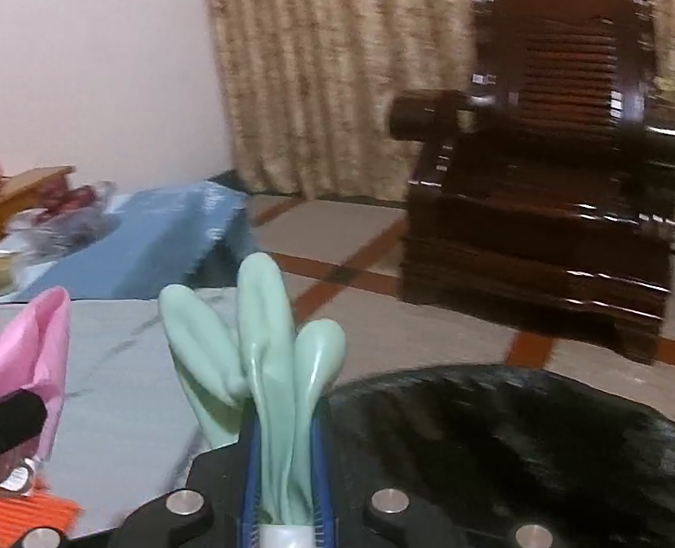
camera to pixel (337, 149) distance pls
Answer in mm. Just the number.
2373
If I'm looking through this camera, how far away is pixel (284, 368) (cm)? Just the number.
11.2
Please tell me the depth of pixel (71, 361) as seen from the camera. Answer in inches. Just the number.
18.9
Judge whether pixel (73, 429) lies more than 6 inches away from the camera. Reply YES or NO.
YES
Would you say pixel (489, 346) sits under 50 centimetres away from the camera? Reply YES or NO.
NO
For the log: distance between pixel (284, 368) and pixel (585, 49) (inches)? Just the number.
68.3
